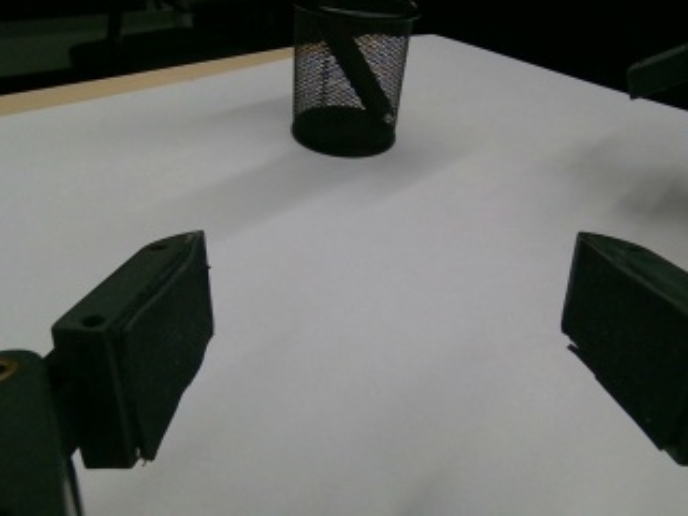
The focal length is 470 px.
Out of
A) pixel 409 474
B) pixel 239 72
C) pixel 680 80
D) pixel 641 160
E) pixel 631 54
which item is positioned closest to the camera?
pixel 409 474

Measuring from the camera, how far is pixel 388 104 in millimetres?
333

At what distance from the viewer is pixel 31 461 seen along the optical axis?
5.0 centimetres

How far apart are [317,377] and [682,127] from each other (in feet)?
1.65

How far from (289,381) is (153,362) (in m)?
0.11

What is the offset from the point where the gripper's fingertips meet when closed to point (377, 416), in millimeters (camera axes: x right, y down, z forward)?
(-1, 54, 66)

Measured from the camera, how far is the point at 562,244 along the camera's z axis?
0.28 meters

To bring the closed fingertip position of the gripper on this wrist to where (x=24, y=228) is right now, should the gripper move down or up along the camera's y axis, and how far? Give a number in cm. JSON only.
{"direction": "up", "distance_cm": 2.2}

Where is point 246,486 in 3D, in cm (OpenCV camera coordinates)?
(-3.2, 7.5, 15.3)

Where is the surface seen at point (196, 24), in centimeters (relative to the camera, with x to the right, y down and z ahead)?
(-49.3, -78.3, 156.5)

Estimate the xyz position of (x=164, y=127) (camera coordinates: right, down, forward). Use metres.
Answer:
(-0.136, -0.099, 0.357)

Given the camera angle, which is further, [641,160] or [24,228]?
[641,160]

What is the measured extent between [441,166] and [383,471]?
0.805ft

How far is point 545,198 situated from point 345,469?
0.811 ft

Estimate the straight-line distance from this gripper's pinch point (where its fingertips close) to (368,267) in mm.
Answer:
135

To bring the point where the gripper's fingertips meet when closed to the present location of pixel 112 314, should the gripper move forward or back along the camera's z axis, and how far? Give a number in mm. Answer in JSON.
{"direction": "back", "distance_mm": 42}

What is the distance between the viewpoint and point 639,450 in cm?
17.6

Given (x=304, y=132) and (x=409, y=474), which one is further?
(x=304, y=132)

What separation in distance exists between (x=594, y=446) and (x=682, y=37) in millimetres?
1185

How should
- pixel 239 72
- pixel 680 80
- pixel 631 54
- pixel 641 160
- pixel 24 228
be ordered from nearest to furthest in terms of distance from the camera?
pixel 24 228 < pixel 680 80 < pixel 641 160 < pixel 239 72 < pixel 631 54

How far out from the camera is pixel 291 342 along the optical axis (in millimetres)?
202

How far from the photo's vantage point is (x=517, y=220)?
30.0 cm

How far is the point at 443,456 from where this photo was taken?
0.17m

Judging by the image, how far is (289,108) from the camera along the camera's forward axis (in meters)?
0.41

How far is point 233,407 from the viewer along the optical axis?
17.5 cm

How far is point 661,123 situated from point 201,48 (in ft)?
3.55

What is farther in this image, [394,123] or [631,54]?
[631,54]
